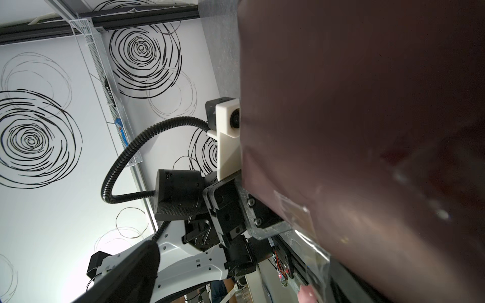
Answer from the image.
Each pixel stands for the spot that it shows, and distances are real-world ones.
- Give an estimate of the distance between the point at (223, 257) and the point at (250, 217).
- 0.310 m
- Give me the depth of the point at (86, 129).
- 0.625 m
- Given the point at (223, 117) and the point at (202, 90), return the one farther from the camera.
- the point at (202, 90)
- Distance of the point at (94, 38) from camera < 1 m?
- yes
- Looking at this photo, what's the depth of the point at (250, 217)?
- 0.173 m
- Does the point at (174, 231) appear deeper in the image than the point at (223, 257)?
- no
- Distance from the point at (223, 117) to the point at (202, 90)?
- 0.604 m
